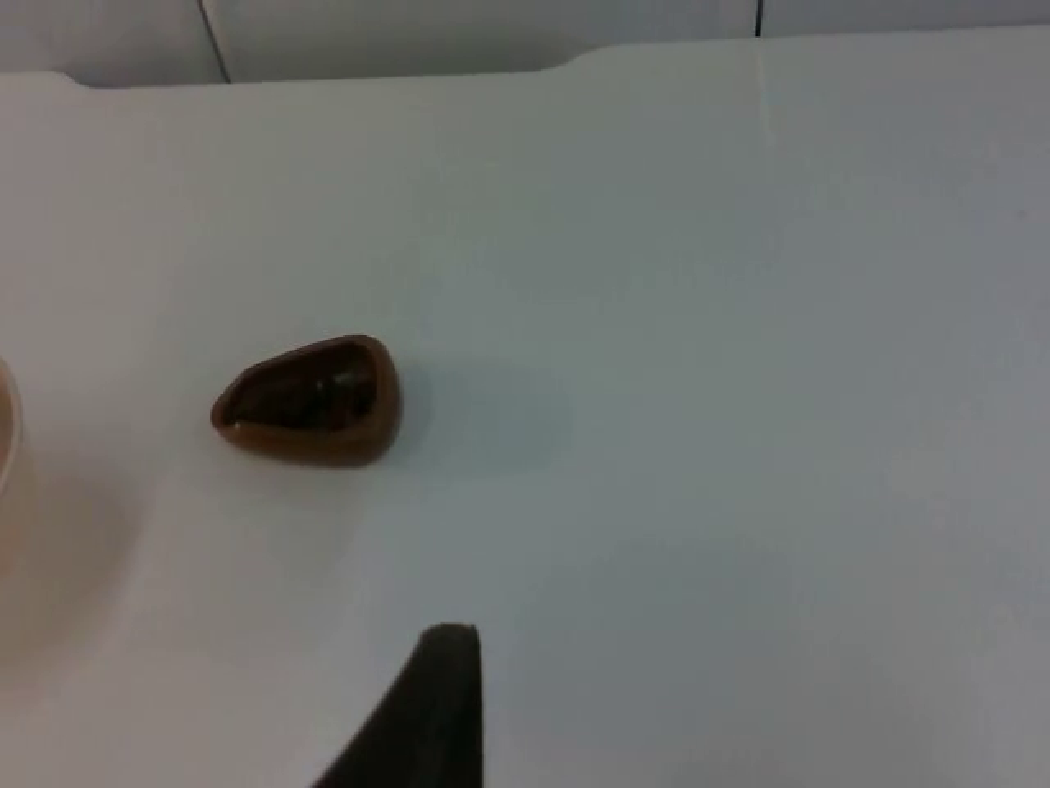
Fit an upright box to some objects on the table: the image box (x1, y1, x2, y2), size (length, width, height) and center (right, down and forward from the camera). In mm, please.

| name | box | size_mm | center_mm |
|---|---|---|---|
| brown ceramic bowl | [210, 335, 402, 465] | [93, 67, 24] | [-107, 5, 512] |

